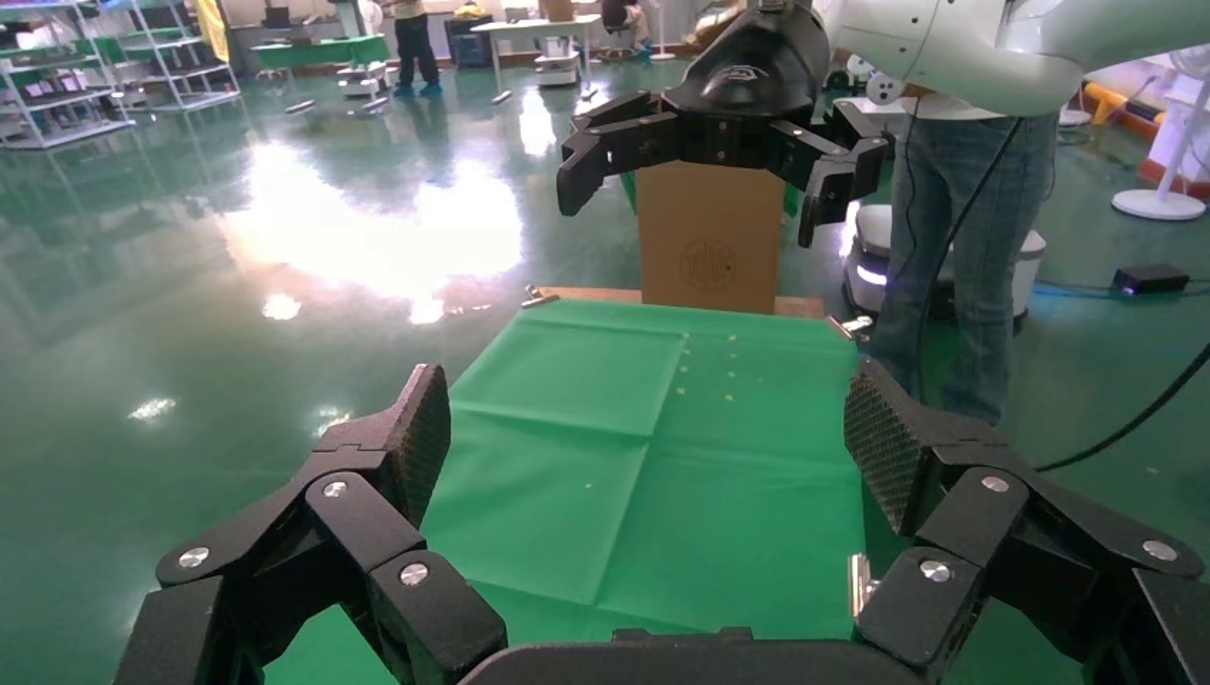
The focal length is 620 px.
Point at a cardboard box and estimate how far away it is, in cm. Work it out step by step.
Location: (708, 206)
Edge pixels: (639, 230), (780, 242)
Size in the image = √((780 − 639)² + (242 − 230)²) = 142 px
Physical size ≈ 36.6 cm
Distance from the camera = focal length × physical size / size in the image = 620 × 36.6 / 142 = 159.8 cm
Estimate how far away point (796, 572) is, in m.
0.655
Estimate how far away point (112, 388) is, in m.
2.122
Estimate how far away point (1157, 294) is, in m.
2.195
